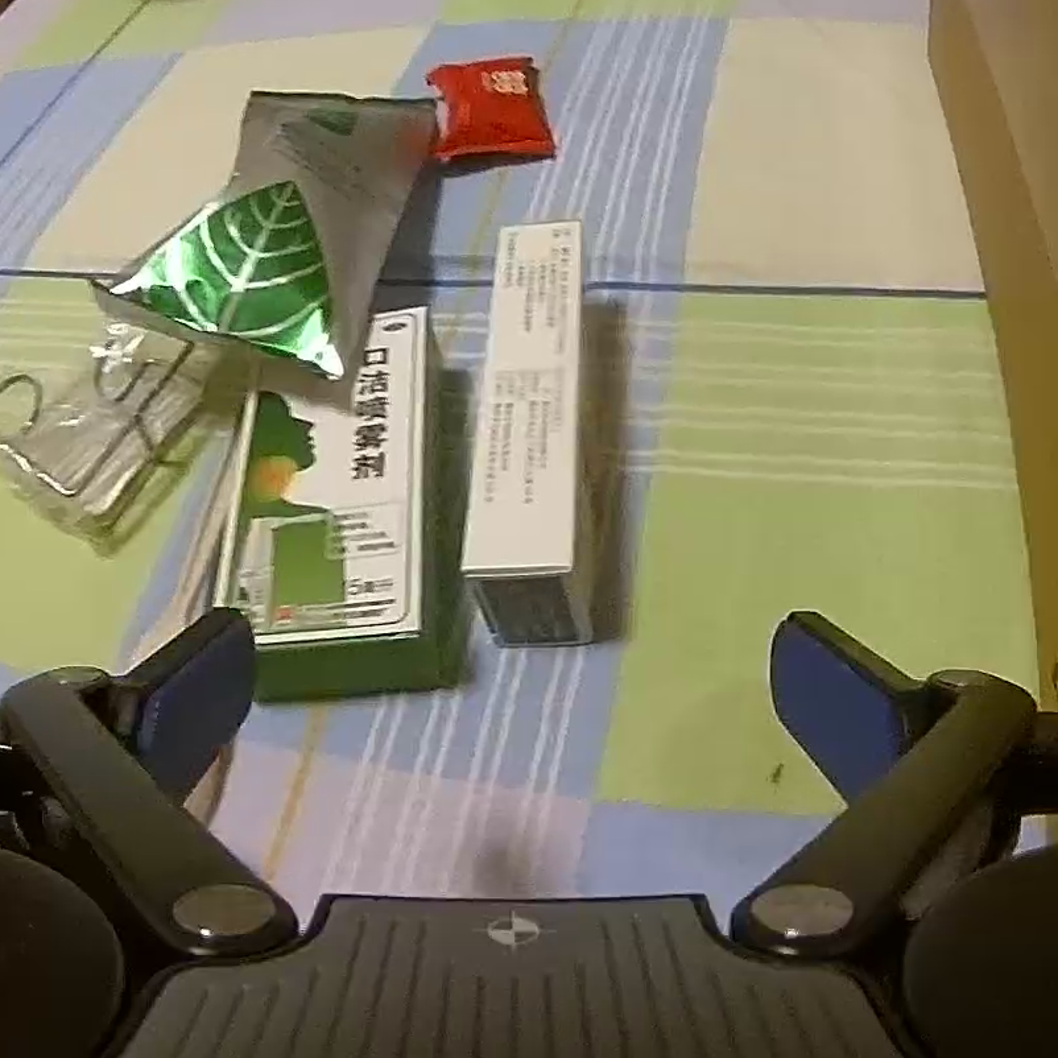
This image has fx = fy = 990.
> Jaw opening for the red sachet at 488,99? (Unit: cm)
4.1 cm
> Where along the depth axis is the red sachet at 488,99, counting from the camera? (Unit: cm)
38.5 cm
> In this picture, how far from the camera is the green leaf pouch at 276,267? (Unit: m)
0.290 m
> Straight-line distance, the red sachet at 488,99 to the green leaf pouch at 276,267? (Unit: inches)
5.5 in
